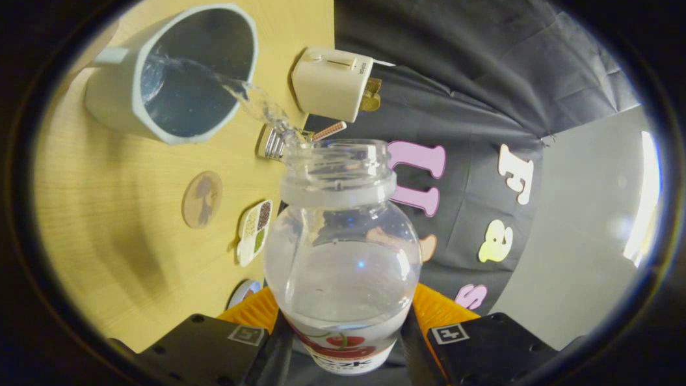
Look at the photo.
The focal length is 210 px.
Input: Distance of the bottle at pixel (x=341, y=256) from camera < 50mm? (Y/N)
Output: N
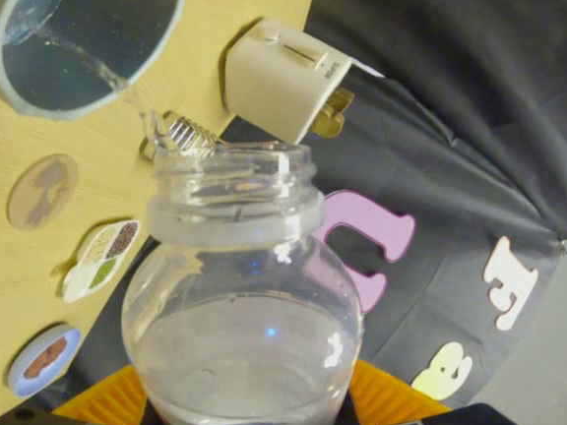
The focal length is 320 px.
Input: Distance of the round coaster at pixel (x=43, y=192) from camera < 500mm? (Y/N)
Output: Y
